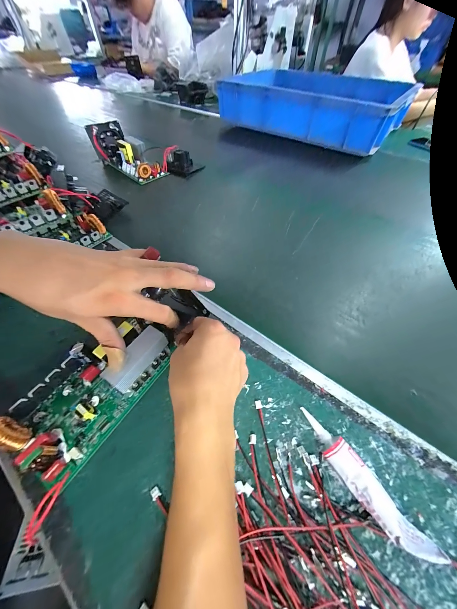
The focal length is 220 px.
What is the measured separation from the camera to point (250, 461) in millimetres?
222

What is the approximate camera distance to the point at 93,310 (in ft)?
0.639

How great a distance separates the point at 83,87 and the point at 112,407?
2.158 m

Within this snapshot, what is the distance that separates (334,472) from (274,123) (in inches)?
40.76

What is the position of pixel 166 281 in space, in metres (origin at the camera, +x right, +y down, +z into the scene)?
(-0.061, -0.023, 0.219)

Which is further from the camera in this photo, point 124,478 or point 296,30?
point 296,30

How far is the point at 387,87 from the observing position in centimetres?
82.6

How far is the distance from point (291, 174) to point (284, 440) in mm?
810

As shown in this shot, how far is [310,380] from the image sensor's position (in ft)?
0.896

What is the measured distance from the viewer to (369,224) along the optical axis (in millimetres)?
769

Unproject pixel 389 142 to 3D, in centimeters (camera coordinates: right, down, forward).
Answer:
(59.1, -59.7, 82.0)

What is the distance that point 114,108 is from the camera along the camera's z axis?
118.7 cm

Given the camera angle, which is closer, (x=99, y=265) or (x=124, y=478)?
(x=99, y=265)

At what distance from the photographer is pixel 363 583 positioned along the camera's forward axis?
175mm

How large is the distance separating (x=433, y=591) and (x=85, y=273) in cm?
37.2

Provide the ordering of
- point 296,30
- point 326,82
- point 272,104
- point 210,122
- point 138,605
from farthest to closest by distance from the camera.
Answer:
point 296,30
point 210,122
point 326,82
point 272,104
point 138,605

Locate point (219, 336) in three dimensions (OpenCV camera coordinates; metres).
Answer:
(-0.009, 0.031, 0.214)

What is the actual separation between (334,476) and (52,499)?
0.264 m

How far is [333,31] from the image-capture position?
1716 mm

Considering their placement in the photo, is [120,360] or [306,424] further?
[306,424]

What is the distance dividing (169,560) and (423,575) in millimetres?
208

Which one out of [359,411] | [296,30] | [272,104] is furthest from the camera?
[296,30]

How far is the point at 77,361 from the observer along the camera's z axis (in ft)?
0.901
